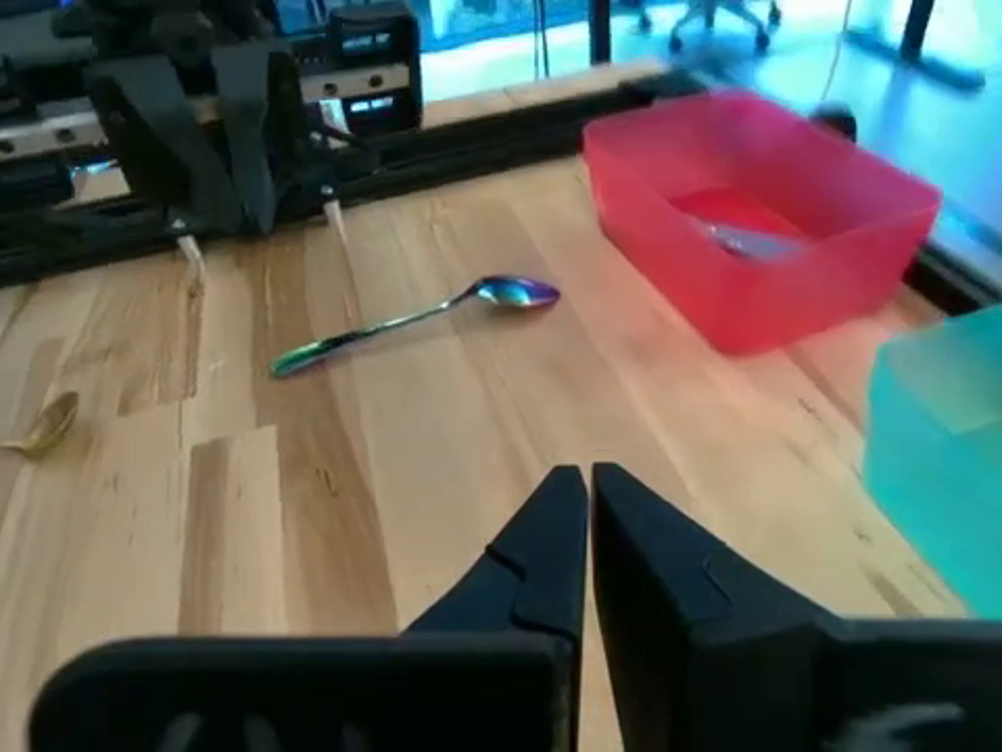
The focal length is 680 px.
Of the pink bin @ (x=710, y=157) and the gold spoon @ (x=53, y=425), the camera is farther from the pink bin.
In reality, the pink bin @ (x=710, y=157) is 20.0 centimetres wide.
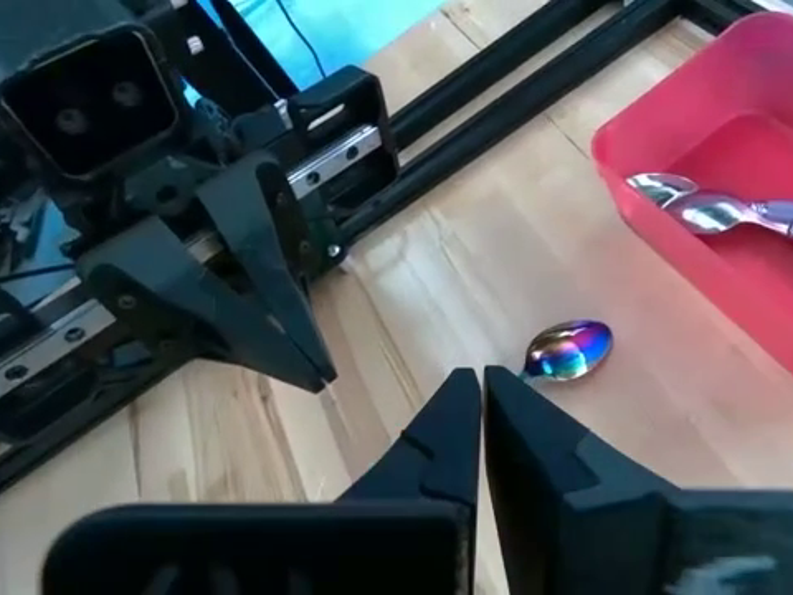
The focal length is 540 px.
In reality, the iridescent spoon @ (x=570, y=347) is 3.3 centimetres wide.
